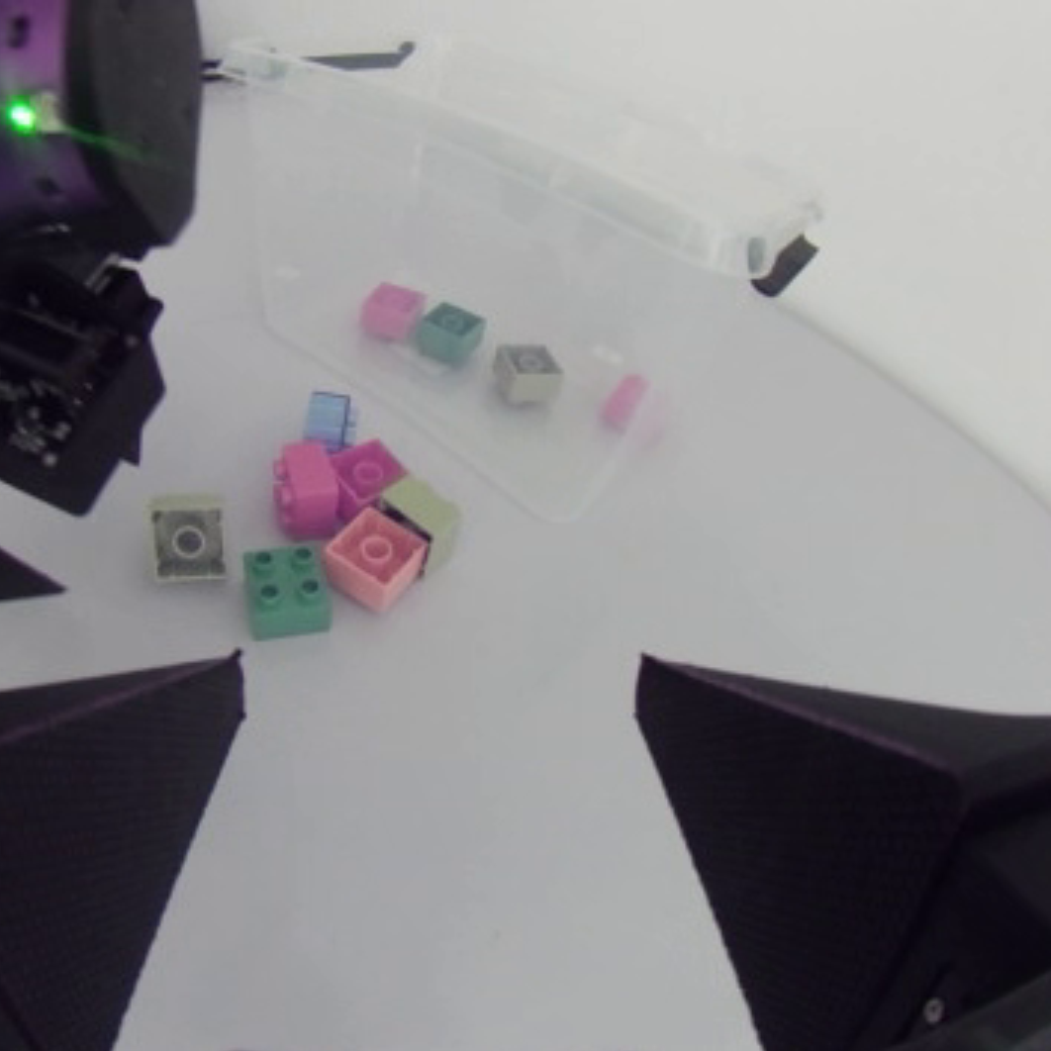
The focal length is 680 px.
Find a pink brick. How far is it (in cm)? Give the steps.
Position in the image: (372, 553)
Opposite edges: (350, 597), (394, 523)
Span in the image = sqrt((394 - 350)^2 + (597 - 523)^2) = 86 px
Actual span: about 3.8 cm
Depth = focal length * actual span / span in the image = 680 * 3.8 / 86 = 30.0 cm
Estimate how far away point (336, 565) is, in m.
0.27
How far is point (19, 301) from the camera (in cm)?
12.6
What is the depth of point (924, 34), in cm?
36.7
